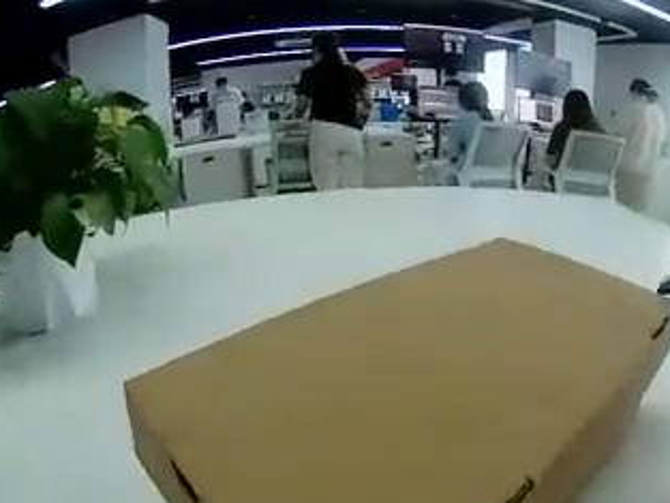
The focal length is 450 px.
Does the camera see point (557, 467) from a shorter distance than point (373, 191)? yes
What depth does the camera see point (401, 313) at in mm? 223 mm
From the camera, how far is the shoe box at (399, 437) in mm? 138 mm
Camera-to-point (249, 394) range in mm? 163 mm
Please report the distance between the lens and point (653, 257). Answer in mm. 621 mm
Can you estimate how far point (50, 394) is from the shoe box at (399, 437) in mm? 354 mm
